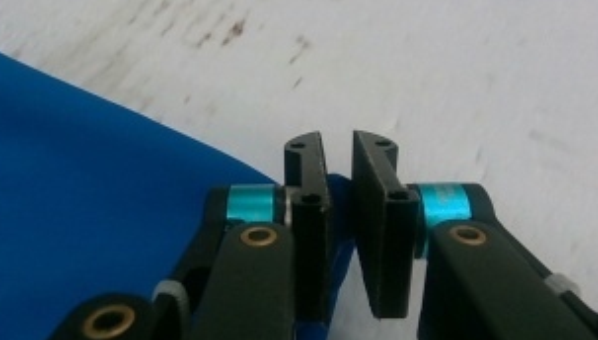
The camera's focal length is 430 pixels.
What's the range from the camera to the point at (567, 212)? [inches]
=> 4.9 inches
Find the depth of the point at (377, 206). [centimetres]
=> 8.6 centimetres
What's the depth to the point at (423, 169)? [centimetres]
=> 13.9 centimetres
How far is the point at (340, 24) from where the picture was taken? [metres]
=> 0.181 metres
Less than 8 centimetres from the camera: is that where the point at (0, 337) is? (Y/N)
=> N
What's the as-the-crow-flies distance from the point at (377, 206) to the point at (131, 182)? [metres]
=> 0.111 metres
